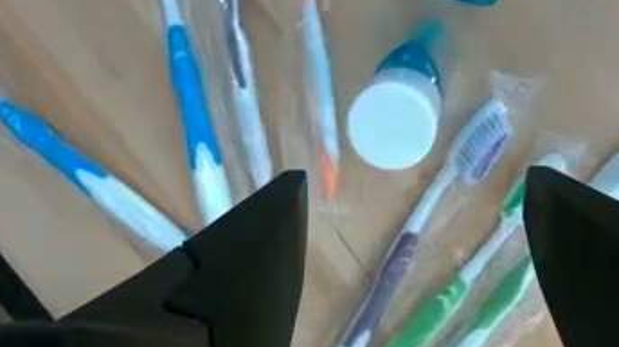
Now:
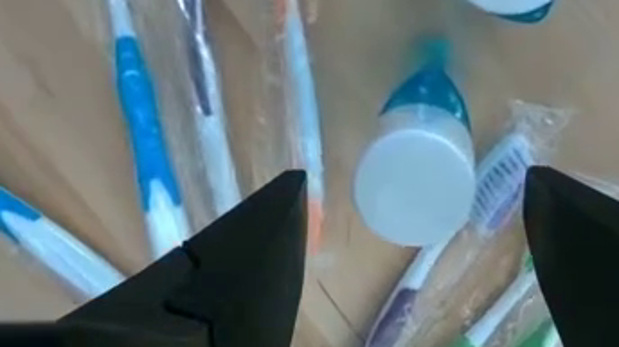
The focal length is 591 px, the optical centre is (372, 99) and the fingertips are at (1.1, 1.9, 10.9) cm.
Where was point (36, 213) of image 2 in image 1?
[104, 171]
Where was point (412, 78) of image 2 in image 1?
[399, 48]
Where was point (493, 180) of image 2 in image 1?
[475, 138]
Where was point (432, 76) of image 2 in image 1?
[414, 46]
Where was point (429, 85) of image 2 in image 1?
[410, 53]
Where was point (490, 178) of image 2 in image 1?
[472, 136]
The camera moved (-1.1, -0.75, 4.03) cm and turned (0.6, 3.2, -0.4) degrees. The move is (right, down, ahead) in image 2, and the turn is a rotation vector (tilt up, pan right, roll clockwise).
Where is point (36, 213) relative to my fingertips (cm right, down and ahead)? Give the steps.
Same point in image 1: (104, 171)
Lens distortion: small
With the camera's turn undone = (104, 171) rotated by (-0.6, -3.2, 0.4) degrees = (62, 177)
Shift in y = 177 - 213 = -36 px
Pixels from centre = 177 - 99 = 78 px
Depth = (focal length × move down - pixels from centre × move ahead) / shift = (591 × (-0.75) - 78 × 4.03) / (-36) = (-443.25 - 314.34) / (-36) = -757.59 / (-36) = 21.0 cm
Right of the camera = (x - centre x) × depth / focal length = (36 - 372) × 21.0 / 591 = -11.9 cm
Down from the camera = (y - centre y) × depth / focal length = (213 - 99) × 21.0 / 591 = 4.1 cm
Offset = (right, down, depth) - fingertips = (-11.9, 4.1, 21.0) - (1.1, 1.9, 10.9) = (-13.0, 2.2, 10.1) cm
Between the fingers? no
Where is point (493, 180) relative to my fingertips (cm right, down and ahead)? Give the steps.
Same point in image 1: (475, 138)
Lens distortion: small
With the camera's turn undone = (475, 138) rotated by (-0.6, -3.2, 0.4) degrees = (441, 144)
Shift in x = 441 - 493 = -52 px
Pixels from centre = 441 - 372 = 69 px
Depth = (focal length × move right - pixels from centre × move ahead) / shift = (591 × (-1.1) - 69 × 4.03) / (-52) = (-650.1 - 278.07) / (-52) = -928.17 / (-52) = 17.8 cm
Right of the camera = (x - centre x) × depth / focal length = (493 - 372) × 17.8 / 591 = 3.6 cm
Down from the camera = (y - centre y) × depth / focal length = (180 - 99) × 17.8 / 591 = 2.4 cm
Offset = (right, down, depth) - fingertips = (3.6, 2.4, 17.8) - (1.1, 1.9, 10.9) = (2.5, 0.5, 6.9) cm
Between the fingers? no
